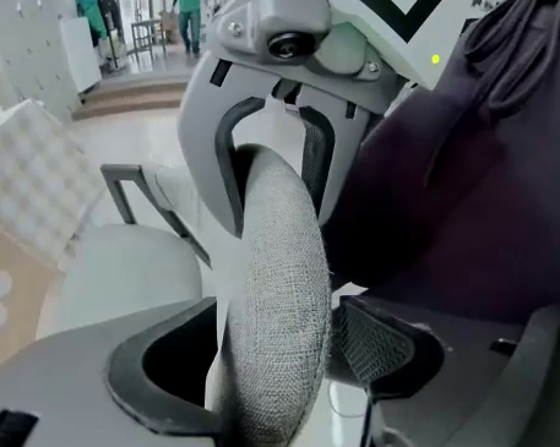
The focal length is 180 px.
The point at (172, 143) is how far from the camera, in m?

1.33m

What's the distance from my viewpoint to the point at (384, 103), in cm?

9cm

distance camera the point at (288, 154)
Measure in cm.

135cm

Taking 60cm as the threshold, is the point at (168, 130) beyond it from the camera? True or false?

true

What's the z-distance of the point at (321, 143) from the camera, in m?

0.11m

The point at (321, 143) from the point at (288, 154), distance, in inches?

52in

